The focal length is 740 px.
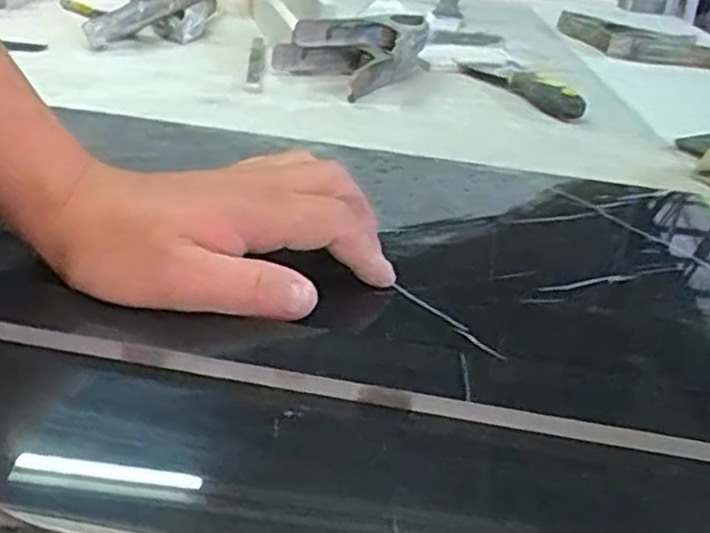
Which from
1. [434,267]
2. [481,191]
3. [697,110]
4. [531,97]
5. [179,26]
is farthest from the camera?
[697,110]

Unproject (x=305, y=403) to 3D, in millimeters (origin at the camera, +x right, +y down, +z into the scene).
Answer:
(-19, 52, 286)

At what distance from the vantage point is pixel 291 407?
28.5 cm

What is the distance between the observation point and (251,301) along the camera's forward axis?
1.016ft

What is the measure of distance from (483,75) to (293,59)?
0.202 metres

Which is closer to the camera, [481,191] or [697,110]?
[481,191]

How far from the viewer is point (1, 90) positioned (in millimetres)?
303

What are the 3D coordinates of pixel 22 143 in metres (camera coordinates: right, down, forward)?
(-0.138, -0.051, 0.306)

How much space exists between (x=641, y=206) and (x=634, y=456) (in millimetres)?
238

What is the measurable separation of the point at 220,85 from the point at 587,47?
540 mm

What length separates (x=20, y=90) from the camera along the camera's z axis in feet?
1.032

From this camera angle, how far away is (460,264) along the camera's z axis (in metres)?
0.396

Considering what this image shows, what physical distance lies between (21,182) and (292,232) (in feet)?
0.377

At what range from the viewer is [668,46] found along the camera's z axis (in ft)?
3.010

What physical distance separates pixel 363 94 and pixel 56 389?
44.9cm

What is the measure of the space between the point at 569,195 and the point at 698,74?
540mm

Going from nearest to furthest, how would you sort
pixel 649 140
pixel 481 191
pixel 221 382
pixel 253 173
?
pixel 221 382 < pixel 253 173 < pixel 481 191 < pixel 649 140

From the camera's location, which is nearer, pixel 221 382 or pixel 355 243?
pixel 221 382

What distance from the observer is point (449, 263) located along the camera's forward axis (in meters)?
0.396

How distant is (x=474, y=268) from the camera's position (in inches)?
15.52

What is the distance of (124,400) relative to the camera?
0.302m

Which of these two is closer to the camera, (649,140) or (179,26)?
(649,140)

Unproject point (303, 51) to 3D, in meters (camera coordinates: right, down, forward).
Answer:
(-0.050, -0.208, 0.710)
